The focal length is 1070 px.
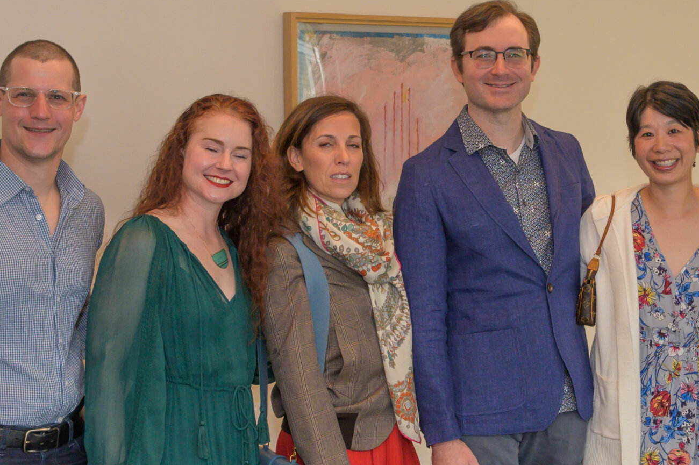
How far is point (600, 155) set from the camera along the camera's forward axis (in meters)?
4.80

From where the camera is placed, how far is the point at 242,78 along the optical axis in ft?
13.1

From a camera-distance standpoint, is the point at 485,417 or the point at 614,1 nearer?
the point at 485,417

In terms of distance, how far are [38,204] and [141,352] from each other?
1.72 ft

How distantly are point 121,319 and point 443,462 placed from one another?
0.89 m

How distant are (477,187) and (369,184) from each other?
29 cm

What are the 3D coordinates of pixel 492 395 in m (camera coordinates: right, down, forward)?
(0.37, 0.43, 2.76)

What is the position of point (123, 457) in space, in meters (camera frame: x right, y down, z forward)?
(-0.50, 0.51, 2.48)

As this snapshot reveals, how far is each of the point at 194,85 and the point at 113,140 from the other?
36 cm

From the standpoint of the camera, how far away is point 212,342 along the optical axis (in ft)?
8.33

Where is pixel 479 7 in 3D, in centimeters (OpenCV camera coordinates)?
(35, -61, 286)

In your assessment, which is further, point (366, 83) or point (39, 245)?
point (366, 83)

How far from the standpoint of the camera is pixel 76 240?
111 inches

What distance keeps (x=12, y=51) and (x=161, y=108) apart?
830 millimetres

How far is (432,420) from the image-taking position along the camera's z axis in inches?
108

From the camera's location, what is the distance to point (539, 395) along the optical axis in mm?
2777

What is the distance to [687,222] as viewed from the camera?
2870mm

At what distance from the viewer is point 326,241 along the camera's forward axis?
2.67 metres

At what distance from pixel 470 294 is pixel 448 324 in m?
0.11

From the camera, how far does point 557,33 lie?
15.3 feet

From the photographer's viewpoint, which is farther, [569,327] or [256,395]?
[256,395]
